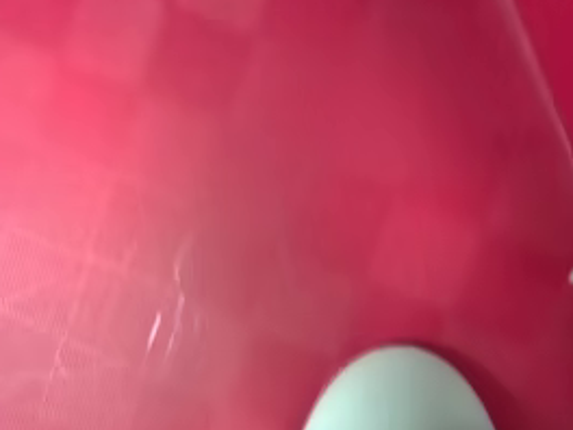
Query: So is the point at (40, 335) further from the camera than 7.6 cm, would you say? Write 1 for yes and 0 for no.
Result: 1
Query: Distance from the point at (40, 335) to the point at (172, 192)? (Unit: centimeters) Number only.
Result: 3.1
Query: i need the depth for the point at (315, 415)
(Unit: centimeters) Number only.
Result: 9.8
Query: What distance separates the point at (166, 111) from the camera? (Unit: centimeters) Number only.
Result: 10.5
